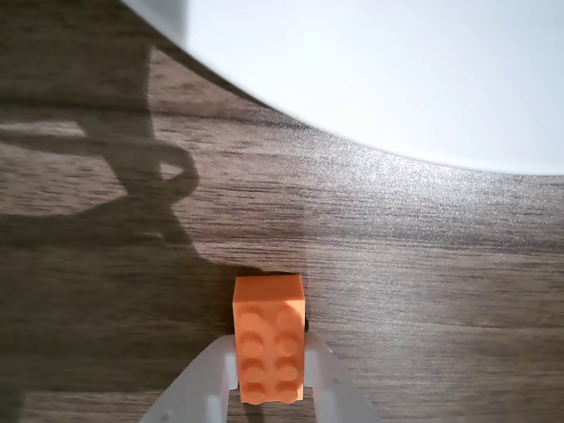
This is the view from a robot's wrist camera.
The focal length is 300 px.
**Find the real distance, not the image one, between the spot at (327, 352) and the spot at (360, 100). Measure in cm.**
about 6.8 cm

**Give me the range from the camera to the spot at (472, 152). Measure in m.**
about 0.065 m

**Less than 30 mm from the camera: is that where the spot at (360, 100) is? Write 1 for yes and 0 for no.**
0

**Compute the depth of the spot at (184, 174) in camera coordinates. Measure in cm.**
about 8.7 cm

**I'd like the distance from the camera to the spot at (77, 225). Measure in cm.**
about 9.2 cm

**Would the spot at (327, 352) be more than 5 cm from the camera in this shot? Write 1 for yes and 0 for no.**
1

